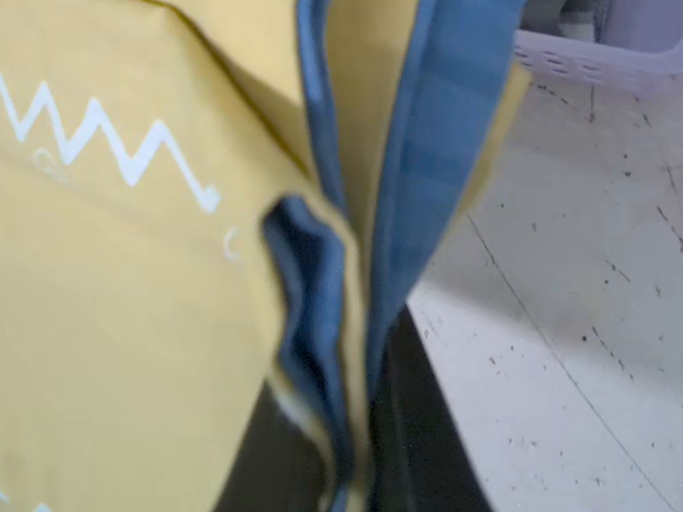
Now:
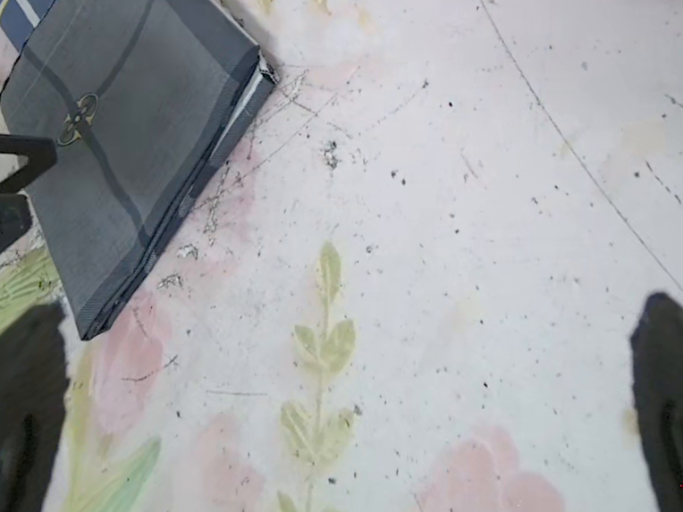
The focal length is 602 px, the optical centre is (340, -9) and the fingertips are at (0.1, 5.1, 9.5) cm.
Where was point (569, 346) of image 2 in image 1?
[528, 509]
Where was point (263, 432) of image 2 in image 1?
out of view
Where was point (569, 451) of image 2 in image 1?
out of view
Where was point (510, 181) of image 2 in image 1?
[469, 340]
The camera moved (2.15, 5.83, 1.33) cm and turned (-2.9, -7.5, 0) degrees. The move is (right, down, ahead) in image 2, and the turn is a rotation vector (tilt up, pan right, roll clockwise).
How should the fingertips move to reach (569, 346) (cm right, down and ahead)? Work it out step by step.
In image 1: (528, 509)
Lens distortion: small, but non-square pixels can throw off triangulation
Depth ≈ 22.8 cm
Right of the camera ≈ 8.7 cm
Down from the camera ≈ 12.5 cm
Offset = (right, down, depth) − fingertips = (8.7, 12.5, 22.8) − (0.1, 5.1, 9.5) = (8.6, 7.4, 13.3) cm
Between the fingers? no
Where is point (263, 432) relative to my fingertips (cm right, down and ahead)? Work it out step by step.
In image 1: out of view, so can't triangulate
Depth ≈ 28.9 cm
Right of the camera ≈ -3.7 cm
Down from the camera ≈ 19.8 cm
Offset = (right, down, depth) − fingertips = (-3.7, 19.8, 28.9) − (0.1, 5.1, 9.5) = (-3.8, 14.7, 19.4) cm
Between the fingers? no
